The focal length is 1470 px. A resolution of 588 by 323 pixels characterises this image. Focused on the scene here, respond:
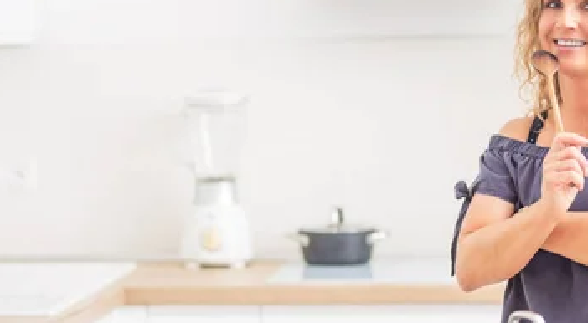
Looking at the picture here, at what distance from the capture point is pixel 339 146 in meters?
4.09

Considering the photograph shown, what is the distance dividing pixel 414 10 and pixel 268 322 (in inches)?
39.2

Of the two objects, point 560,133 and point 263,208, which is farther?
point 263,208

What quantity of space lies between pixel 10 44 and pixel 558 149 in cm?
223

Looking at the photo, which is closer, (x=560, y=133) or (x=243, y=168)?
(x=560, y=133)

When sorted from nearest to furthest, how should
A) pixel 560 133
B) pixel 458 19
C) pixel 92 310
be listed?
pixel 560 133, pixel 92 310, pixel 458 19

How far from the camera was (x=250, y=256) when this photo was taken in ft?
13.0

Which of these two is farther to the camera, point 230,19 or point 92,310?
point 230,19

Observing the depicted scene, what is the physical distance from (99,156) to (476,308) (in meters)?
1.22

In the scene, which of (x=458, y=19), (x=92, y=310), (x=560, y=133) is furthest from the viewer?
(x=458, y=19)

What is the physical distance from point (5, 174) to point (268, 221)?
2.47ft

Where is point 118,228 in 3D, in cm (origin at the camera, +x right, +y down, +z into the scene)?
(-49, 19, 416)

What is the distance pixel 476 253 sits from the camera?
234 cm

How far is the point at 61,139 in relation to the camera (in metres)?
4.16

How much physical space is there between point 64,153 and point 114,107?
191 millimetres

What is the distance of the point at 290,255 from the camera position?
13.6ft

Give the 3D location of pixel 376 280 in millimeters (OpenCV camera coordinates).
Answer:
(200, 291, 3587)

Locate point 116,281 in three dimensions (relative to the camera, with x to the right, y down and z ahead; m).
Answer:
(-0.44, 0.30, 3.64)

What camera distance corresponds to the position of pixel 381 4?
4027mm

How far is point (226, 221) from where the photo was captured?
389 cm

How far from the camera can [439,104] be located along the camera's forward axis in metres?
4.05

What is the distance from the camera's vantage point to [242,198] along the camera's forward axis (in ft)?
13.5

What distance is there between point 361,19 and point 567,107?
161 cm
